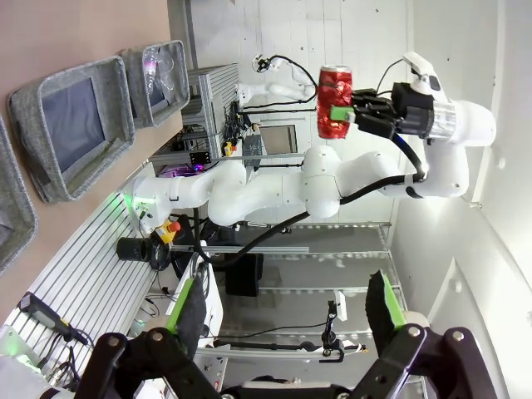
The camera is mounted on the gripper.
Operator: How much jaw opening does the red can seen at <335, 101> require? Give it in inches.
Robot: 2.2
